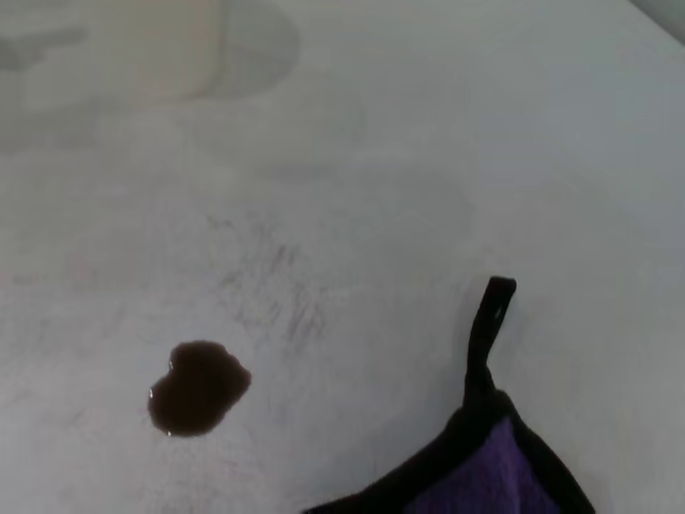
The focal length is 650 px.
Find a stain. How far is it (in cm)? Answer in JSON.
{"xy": [197, 387], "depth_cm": 23.5}
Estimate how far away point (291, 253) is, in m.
0.27
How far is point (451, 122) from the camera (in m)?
0.32
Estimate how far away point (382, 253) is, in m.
0.27
